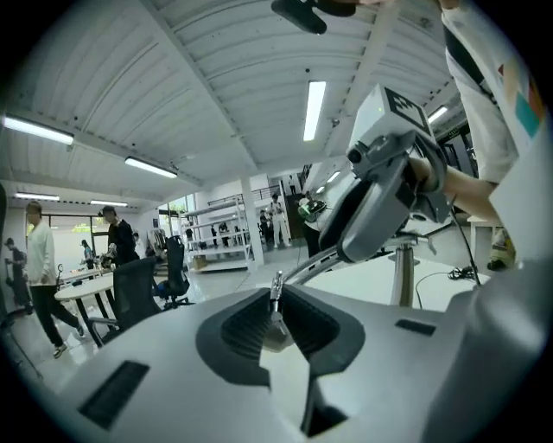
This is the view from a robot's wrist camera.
Would you say the spot at <201, 264> or the spot at <374, 170> is farther from the camera?
=> The spot at <201, 264>
Looking at this photo, is the spot at <327, 107> or the spot at <352, 252> farther from where the picture was taken?
=> The spot at <327, 107>
I'm checking: the spot at <273, 170> further than 1 m from the camera? True or false?
=> True
I want to know how far the spot at <273, 170> is from the spot at <327, 107>.
=> 2.12 m
So how far away from us is the spot at <289, 187> in this picture?
=> 4.54 m
Depth estimate for the spot at <159, 169>, please.
=> 1.92 m
